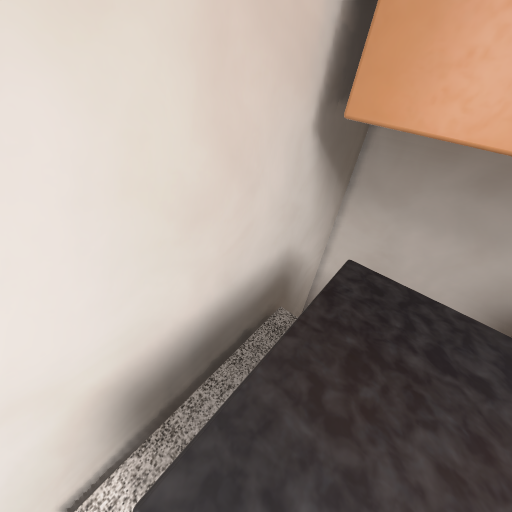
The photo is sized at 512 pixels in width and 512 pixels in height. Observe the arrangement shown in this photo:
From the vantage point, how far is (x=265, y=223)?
2.581ft

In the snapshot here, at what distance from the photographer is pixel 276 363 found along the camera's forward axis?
0.476 metres

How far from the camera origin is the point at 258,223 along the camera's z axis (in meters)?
0.751

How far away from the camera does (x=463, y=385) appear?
491 mm

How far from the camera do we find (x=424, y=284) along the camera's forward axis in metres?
1.298

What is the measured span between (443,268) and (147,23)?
4.671 ft

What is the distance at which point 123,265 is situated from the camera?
43.8cm

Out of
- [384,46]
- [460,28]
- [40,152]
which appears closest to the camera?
[40,152]

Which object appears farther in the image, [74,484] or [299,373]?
[74,484]

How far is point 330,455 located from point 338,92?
2.977ft

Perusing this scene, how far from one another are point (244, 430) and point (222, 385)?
1.859 ft

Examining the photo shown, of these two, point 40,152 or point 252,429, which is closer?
point 40,152

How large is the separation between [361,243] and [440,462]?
1148 mm

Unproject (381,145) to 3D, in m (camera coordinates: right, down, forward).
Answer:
(0.583, -0.513, 1.165)

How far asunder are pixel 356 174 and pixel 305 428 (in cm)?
120.6

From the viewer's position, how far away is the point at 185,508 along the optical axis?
1.007ft

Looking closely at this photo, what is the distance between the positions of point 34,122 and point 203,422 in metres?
0.863

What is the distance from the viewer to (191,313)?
0.684m

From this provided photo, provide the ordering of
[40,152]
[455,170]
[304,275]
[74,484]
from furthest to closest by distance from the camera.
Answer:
1. [304,275]
2. [455,170]
3. [74,484]
4. [40,152]

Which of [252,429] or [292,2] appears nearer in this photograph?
[252,429]

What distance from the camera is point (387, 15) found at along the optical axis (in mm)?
509

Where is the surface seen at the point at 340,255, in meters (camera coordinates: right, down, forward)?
(0.515, -0.003, 1.528)

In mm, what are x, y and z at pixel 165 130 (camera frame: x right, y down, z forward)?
(-139, -193, 386)
